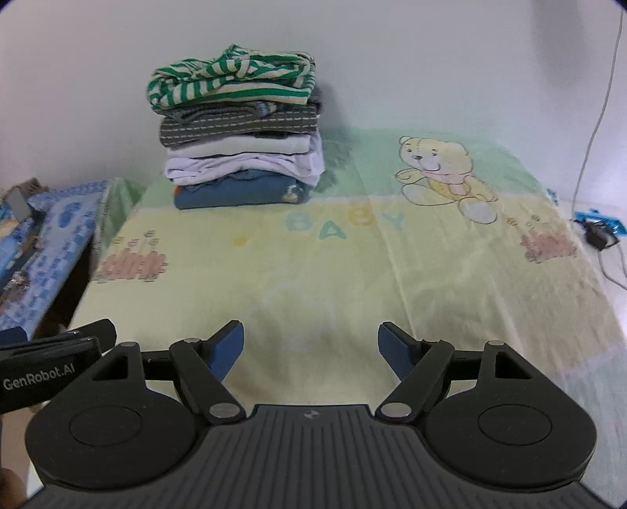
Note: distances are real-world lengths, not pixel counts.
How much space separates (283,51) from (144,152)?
0.398m

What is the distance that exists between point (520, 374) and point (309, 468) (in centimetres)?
6.5

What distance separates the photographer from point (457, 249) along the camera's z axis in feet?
1.131

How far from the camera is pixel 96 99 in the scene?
470mm

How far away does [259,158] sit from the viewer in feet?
1.269

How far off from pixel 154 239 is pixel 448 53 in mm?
622

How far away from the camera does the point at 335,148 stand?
528mm

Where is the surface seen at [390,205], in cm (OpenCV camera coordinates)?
(11.2, -7.4, 40.9)

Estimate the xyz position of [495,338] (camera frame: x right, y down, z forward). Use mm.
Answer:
(191, 86, 256)

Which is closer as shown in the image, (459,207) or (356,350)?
(356,350)

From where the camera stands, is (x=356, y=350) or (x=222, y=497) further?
(x=356, y=350)

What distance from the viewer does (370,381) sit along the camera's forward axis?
0.794ft

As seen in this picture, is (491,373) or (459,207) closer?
(491,373)

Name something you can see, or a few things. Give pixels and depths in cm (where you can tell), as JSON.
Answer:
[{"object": "printed yellow teddy bear", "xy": [443, 176], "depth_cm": 45.9}, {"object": "grey cable", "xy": [600, 118]}]

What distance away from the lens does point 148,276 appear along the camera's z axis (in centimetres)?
33.8

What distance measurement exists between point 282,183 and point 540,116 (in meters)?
0.635

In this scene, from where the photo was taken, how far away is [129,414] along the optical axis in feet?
0.157

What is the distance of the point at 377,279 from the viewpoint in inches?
12.63
